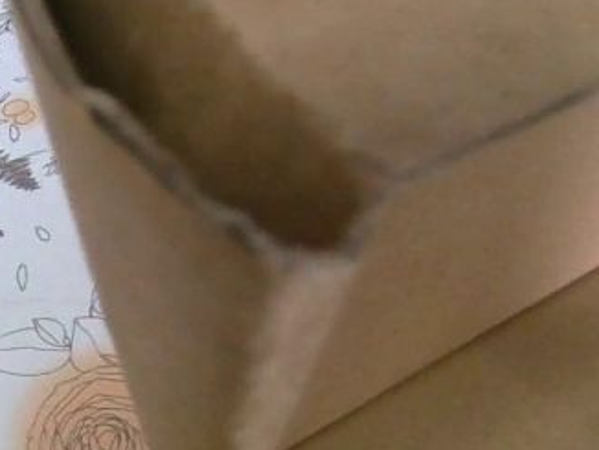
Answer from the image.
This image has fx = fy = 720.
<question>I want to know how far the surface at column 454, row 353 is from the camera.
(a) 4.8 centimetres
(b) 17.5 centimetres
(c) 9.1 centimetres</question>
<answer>b</answer>
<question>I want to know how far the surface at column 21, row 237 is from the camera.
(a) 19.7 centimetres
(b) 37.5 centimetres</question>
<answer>a</answer>
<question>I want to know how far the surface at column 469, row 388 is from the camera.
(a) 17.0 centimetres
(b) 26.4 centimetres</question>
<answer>a</answer>
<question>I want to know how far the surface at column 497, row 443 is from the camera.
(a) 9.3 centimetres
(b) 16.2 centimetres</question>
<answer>b</answer>
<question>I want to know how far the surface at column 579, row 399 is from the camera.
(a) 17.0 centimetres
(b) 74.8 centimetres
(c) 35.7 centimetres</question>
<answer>a</answer>
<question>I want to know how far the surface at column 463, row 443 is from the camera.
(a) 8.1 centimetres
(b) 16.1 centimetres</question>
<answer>b</answer>
